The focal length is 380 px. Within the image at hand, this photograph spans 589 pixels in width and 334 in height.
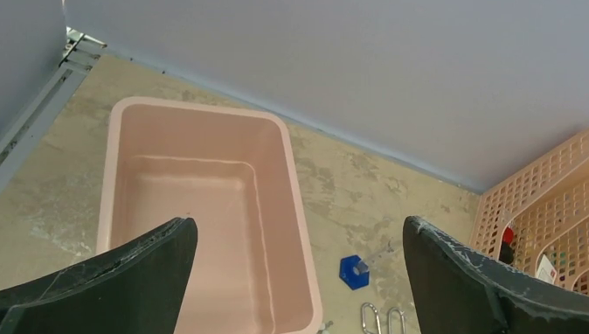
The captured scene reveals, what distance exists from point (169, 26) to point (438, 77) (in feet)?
1.488

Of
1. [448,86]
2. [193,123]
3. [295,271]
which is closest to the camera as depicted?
[295,271]

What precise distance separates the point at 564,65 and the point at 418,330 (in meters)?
0.478

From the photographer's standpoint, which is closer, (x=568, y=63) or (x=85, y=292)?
(x=85, y=292)

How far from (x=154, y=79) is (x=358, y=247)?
0.454 metres

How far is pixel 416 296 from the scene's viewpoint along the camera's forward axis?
0.126 m

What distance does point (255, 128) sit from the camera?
1.701 feet

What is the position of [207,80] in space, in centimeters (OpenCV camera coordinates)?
(-15.7, -15.9, 69.3)

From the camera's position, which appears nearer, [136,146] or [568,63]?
[136,146]

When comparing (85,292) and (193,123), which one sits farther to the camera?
(193,123)

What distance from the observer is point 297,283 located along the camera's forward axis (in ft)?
1.402

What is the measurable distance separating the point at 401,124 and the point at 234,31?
13.73 inches

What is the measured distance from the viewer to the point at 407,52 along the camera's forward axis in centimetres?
58.7

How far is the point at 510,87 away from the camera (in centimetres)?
60.9

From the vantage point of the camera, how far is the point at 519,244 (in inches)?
28.36

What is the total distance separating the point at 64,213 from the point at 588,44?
2.528 feet

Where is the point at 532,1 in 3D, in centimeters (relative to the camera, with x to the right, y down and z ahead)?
(33.0, -23.0, 49.3)

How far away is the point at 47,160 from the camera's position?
0.520 meters

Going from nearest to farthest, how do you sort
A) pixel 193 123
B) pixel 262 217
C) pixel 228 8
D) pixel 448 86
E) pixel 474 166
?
pixel 193 123 < pixel 262 217 < pixel 228 8 < pixel 448 86 < pixel 474 166

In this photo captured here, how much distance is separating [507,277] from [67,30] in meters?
0.759

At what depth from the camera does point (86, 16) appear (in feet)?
2.069

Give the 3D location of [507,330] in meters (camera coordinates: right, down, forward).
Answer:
(0.039, 0.030, 0.067)

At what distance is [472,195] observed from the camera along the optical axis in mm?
813
